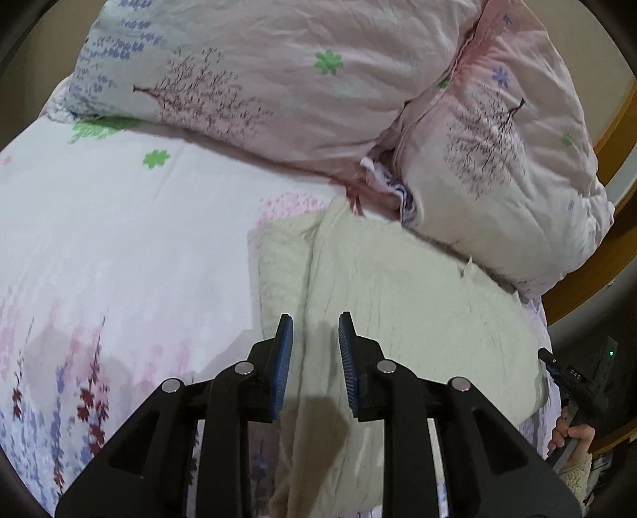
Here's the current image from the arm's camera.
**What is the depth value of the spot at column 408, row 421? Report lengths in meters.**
0.054 m.

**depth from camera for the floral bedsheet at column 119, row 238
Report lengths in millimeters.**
124 mm.

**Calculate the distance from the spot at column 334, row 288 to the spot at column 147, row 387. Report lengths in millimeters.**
135 mm.

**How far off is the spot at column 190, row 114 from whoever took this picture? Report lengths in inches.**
6.8 in.

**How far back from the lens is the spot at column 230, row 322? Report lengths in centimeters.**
13.7 cm.

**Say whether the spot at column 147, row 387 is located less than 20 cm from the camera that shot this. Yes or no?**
Yes.

